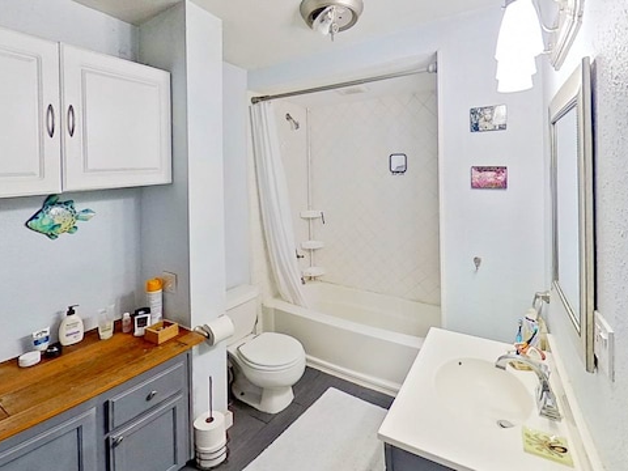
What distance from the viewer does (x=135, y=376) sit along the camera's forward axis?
1629 millimetres

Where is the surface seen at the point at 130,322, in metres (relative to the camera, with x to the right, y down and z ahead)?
(-0.98, 0.46, 2.02)

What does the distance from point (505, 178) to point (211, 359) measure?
188 centimetres

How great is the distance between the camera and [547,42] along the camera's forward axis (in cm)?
170

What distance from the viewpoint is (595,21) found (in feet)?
2.89

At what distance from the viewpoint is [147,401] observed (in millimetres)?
1718

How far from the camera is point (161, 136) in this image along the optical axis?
6.35 feet

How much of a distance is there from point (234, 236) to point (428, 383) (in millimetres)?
1911

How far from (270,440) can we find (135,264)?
1276 millimetres

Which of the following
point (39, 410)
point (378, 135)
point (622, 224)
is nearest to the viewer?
point (622, 224)

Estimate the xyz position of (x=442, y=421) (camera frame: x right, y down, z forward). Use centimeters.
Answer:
(41, 59, 120)

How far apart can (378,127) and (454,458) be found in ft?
9.27

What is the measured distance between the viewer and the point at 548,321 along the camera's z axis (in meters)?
1.78

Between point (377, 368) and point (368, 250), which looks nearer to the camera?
point (377, 368)

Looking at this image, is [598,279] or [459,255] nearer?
[598,279]

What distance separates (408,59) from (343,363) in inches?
82.2

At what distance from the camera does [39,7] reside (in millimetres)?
1726

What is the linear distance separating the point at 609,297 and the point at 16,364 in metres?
2.15

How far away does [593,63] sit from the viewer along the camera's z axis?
35.2 inches

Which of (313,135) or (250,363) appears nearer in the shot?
(250,363)

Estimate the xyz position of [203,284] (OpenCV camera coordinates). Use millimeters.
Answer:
(-599, 266, 2056)

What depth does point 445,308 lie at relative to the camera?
224 centimetres

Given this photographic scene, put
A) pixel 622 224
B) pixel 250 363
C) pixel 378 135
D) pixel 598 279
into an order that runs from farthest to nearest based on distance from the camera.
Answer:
pixel 378 135, pixel 250 363, pixel 598 279, pixel 622 224
